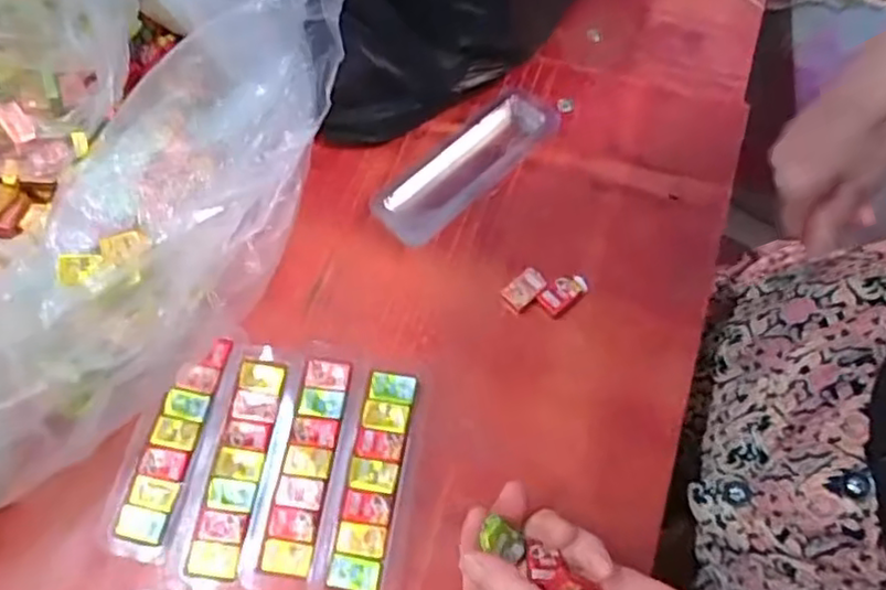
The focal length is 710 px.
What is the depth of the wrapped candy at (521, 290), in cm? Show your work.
Endpoints: (508, 307), (542, 274)
Physical size ≈ 2.9 cm
Size in the image = sqrt((542 - 508)^2 + (307 - 274)^2) = 47 px
Distance from the camera = focal length * physical size / size in the image = 710 * 2.9 / 47 = 43.8 cm
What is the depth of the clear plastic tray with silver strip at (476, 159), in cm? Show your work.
Endpoints: (387, 230), (543, 102)
Physical size ≈ 13.3 cm
Size in the image = sqrt((543 - 387)^2 + (230 - 102)^2) = 202 px
Distance from the camera = focal length * physical size / size in the image = 710 * 13.3 / 202 = 46.7 cm
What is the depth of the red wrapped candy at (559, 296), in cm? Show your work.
Endpoints: (543, 310), (582, 276)
Physical size ≈ 3.1 cm
Size in the image = sqrt((582 - 543)^2 + (310 - 276)^2) = 52 px
Distance from the camera = focal length * physical size / size in the image = 710 * 3.1 / 52 = 42.3 cm
